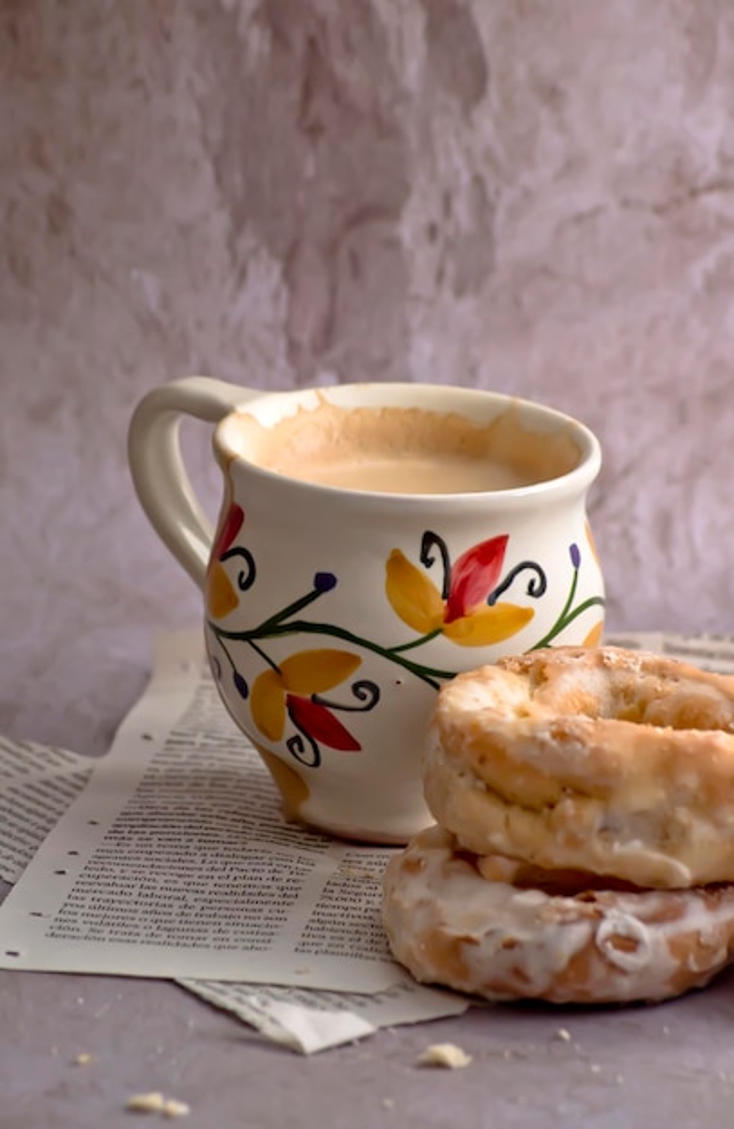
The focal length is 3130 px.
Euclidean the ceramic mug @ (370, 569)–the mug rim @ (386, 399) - 7 cm
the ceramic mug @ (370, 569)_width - 9 cm
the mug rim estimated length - 9 cm
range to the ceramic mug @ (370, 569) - 67 cm
